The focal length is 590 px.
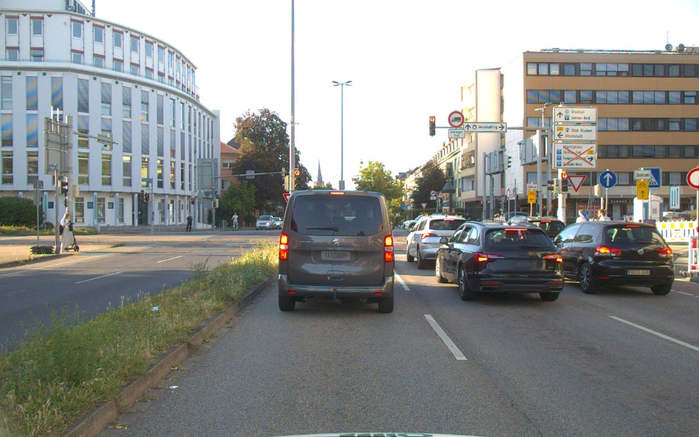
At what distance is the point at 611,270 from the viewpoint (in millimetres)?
11741

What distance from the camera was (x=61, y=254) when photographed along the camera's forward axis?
24911 millimetres

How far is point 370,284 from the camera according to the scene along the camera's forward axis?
350 inches

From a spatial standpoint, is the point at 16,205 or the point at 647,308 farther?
the point at 16,205

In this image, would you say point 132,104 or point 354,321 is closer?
point 354,321

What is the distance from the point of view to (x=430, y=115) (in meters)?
26.1

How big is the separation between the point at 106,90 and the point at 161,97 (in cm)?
735

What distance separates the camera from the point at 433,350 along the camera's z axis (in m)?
6.77

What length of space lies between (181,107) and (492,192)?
39.6 m

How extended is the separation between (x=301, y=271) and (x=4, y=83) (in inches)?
2513

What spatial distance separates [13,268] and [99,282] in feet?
24.1

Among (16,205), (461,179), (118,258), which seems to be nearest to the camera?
(118,258)

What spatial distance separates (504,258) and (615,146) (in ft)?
209

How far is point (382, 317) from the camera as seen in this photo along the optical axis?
29.5ft

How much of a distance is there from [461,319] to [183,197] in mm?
73057

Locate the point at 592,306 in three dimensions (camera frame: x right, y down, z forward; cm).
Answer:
(415, 152, 1029)

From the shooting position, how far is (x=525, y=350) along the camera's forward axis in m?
6.88

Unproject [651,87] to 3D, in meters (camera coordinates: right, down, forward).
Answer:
(32.36, -13.28, 64.23)

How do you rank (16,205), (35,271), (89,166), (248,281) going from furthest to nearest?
(89,166) > (16,205) > (35,271) > (248,281)

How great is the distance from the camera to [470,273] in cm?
1064

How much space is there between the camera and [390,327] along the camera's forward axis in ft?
27.0

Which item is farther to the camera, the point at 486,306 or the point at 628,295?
the point at 628,295

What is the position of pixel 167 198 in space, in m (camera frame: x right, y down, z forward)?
(-22.39, -1.85, 70.14)
